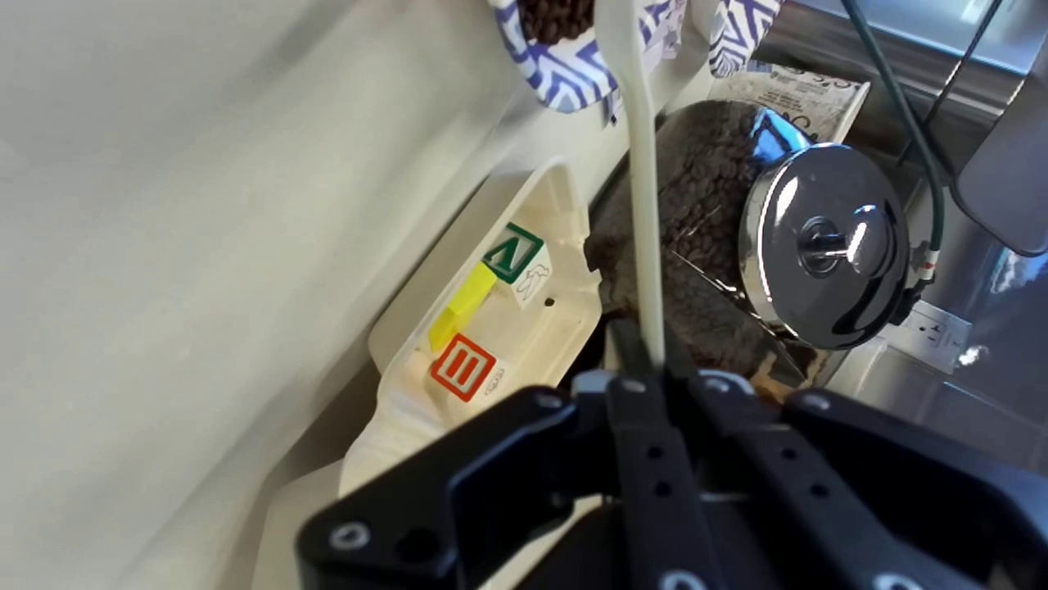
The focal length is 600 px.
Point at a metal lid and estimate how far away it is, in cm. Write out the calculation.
Location: (824, 242)
Edge pixels: (824, 144), (824, 347)
Span in the image = 347 - 144 = 203 px
Actual span ≈ 12.5 cm
Distance = focal length · actual span / span in the image = 600 · 12.5 / 203 = 36.9 cm
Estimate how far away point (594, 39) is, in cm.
26.8
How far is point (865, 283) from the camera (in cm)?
39.0
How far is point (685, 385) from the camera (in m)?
0.130
